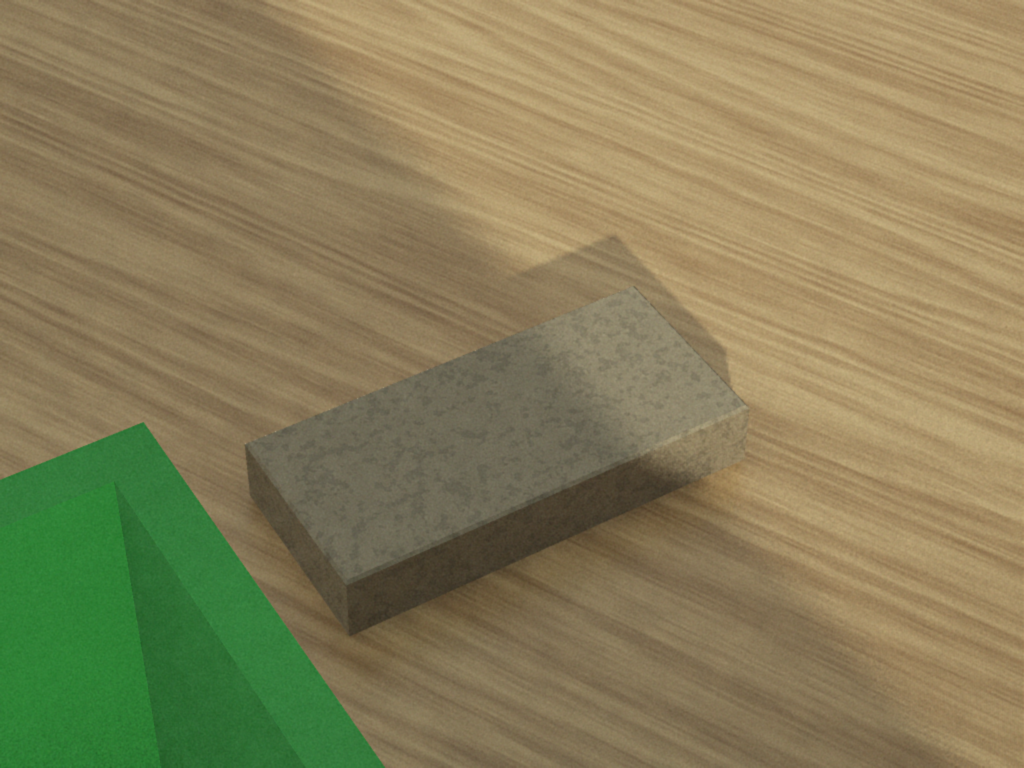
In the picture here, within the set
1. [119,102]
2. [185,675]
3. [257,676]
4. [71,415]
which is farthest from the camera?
[119,102]

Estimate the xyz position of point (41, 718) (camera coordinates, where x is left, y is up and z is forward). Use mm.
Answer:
(77, -55, 380)

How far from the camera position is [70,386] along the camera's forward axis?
0.611m

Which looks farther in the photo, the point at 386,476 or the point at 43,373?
the point at 43,373

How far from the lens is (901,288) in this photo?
64.1 centimetres

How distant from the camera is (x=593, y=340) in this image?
59.6 cm

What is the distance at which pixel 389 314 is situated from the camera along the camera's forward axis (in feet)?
2.074

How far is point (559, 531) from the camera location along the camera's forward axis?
57.0 centimetres

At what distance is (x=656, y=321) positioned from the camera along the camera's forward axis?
0.601 meters

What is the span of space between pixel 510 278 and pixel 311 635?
0.135 meters

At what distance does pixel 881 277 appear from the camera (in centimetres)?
64.4

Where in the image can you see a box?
(493,456)

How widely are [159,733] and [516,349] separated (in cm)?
21.7

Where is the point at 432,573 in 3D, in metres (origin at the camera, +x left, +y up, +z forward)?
(0.019, -0.045, 0.553)

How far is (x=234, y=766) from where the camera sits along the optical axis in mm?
355

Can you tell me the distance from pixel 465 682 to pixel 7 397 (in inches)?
6.01

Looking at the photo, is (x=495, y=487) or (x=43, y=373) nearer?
(x=495, y=487)

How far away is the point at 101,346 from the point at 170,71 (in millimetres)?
122
